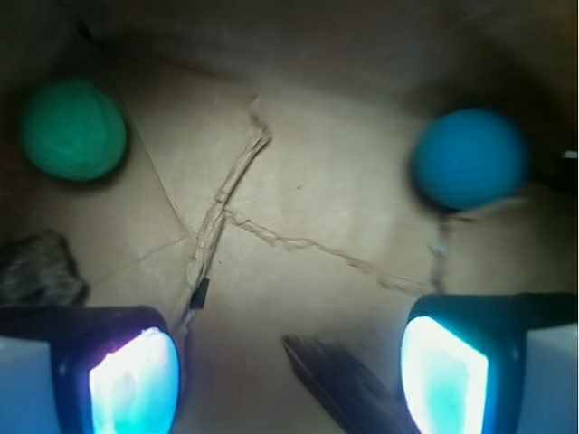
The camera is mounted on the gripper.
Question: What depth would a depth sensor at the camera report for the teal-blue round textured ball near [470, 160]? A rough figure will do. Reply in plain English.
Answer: Its depth is about 11 centimeters.

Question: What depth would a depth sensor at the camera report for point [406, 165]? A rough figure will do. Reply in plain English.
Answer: Its depth is about 14 centimeters.

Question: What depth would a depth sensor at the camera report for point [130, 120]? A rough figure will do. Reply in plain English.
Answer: Its depth is about 14 centimeters.

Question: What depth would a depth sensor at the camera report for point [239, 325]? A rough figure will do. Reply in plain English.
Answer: Its depth is about 13 centimeters.

